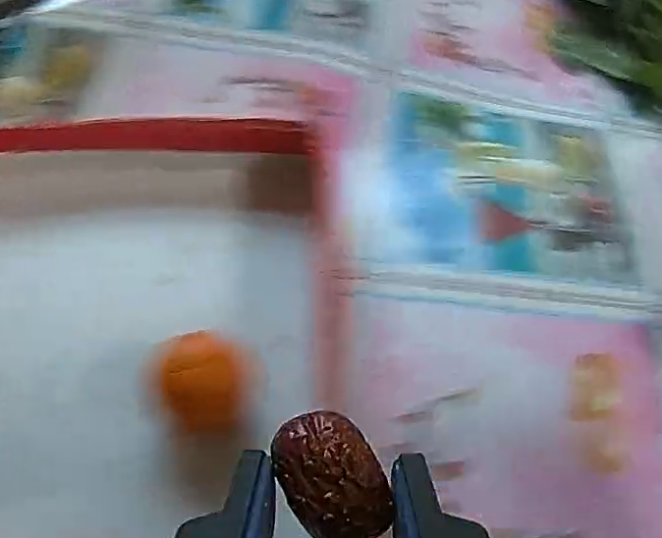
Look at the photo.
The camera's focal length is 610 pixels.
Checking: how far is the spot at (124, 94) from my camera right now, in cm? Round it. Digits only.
30
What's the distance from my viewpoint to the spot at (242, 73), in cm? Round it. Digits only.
31
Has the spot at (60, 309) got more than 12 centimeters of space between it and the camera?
yep
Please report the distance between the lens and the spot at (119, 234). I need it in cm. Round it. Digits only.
25
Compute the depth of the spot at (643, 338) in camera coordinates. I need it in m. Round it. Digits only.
0.23
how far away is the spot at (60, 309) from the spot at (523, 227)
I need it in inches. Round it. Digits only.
8
